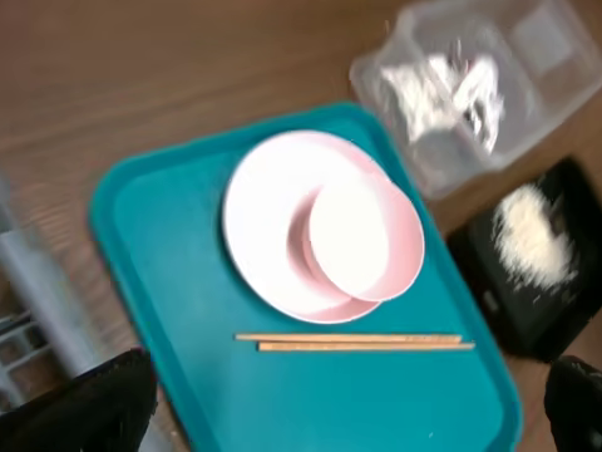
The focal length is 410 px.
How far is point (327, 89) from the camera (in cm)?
45.8
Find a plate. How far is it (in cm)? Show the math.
Location: (257, 245)
Edge pixels: (297, 318), (308, 131)
Span in pixels = sqrt((308 - 297)**2 + (318 - 131)**2) = 187 px
Actual span ~ 17.9 cm
Depth = focal length * actual span / span in pixels = 410 * 17.9 / 187 = 39.2 cm
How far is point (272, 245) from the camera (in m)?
0.37
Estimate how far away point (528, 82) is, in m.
0.63
